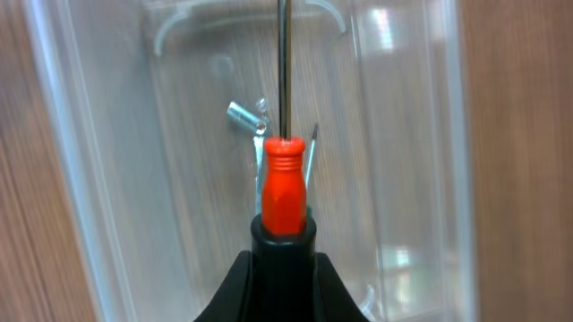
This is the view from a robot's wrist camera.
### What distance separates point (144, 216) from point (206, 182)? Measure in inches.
2.2 inches

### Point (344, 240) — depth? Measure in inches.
9.9 inches

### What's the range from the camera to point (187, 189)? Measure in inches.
9.2 inches

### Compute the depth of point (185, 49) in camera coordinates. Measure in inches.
8.8 inches

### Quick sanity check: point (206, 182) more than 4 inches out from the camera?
Yes

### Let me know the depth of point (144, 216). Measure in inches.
9.2 inches

